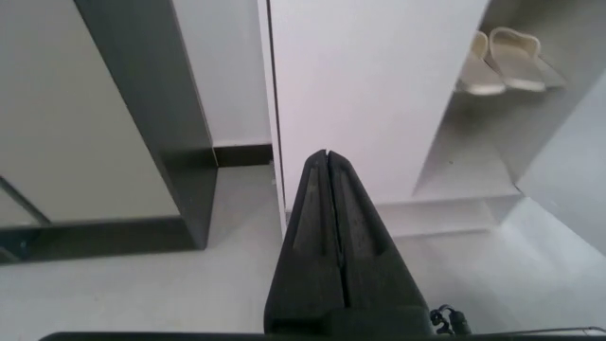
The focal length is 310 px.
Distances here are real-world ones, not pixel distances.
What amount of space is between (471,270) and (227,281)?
1.718 feet

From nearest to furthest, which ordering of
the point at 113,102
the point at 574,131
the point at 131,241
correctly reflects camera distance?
the point at 113,102 → the point at 574,131 → the point at 131,241

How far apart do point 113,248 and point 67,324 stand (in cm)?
15.5

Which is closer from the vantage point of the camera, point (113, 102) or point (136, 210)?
point (113, 102)

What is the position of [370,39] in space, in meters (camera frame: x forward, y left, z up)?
(0.360, -0.080, 0.157)

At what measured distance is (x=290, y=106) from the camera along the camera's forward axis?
41.8 centimetres

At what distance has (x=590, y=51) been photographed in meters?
0.472

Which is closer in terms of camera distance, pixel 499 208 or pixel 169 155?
pixel 169 155

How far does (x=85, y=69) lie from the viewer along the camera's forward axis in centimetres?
35.6

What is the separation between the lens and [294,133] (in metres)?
0.456

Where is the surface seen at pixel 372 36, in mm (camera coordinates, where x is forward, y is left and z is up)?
(357, -82, 159)

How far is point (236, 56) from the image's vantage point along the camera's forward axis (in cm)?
65.1

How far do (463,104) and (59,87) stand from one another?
808mm

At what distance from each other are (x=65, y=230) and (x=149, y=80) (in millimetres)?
406

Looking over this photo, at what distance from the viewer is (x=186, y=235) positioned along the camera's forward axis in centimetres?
64.7

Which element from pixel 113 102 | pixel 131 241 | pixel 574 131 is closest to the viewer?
pixel 113 102

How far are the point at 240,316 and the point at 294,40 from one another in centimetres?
51.5

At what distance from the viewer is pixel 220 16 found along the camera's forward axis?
59.1 centimetres

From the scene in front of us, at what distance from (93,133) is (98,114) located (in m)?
0.038

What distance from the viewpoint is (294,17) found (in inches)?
13.11

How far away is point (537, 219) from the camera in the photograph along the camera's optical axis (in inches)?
29.32

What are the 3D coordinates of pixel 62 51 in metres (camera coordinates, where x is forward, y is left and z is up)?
(0.339, 0.261, 0.135)

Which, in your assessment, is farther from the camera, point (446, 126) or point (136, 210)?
point (446, 126)
